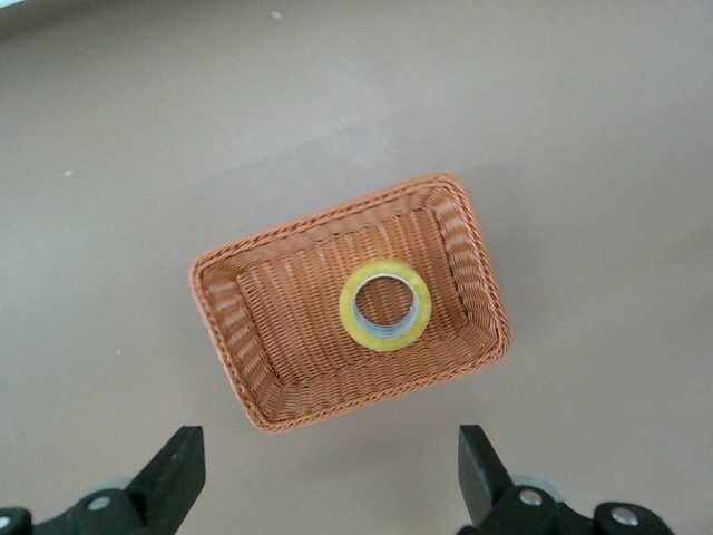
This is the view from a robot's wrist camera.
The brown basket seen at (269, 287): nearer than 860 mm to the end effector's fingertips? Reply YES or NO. YES
